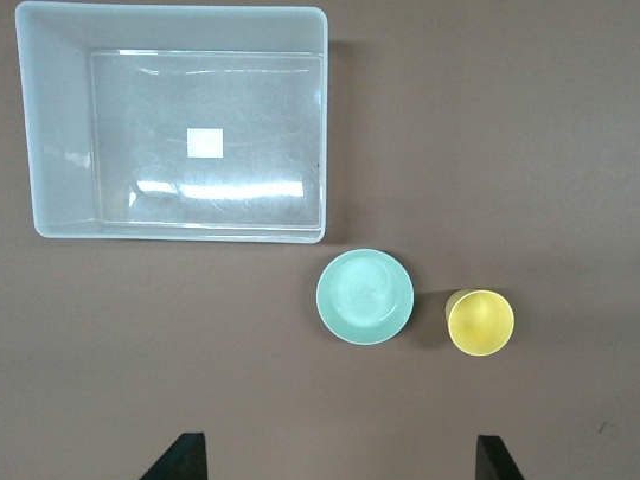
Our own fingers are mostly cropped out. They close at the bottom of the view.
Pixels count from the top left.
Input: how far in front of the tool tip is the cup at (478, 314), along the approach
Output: 0.417 meters
